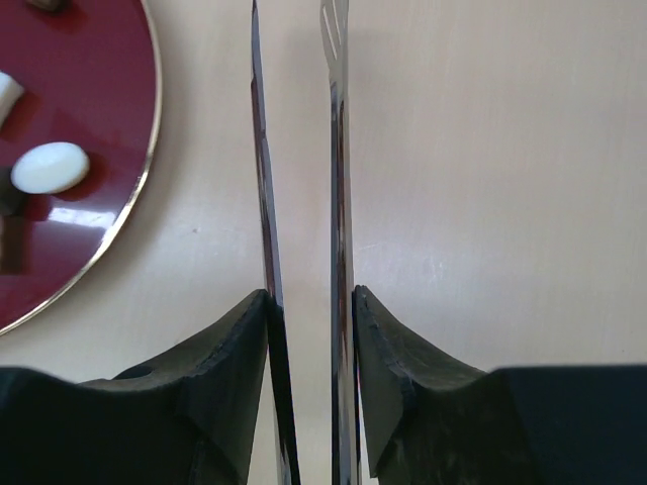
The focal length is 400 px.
From where the picture was taken, the surface at (505, 418) is about 3.2 cm away.
The surface at (377, 168) sits 25.1 cm from the camera.
In this photo, of the surface at (264, 446) and the surface at (193, 398), the more distant one is the surface at (264, 446).
The surface at (41, 127) appears at a camera distance of 24.0 cm.
Seen from the camera, the surface at (123, 201) lies at a depth of 23.8 cm.
In the real scene, the surface at (193, 398) and the surface at (264, 446) are separated by 19.8 cm, point to point.
The distance between the lens and the surface at (618, 240) is 25.6 cm.
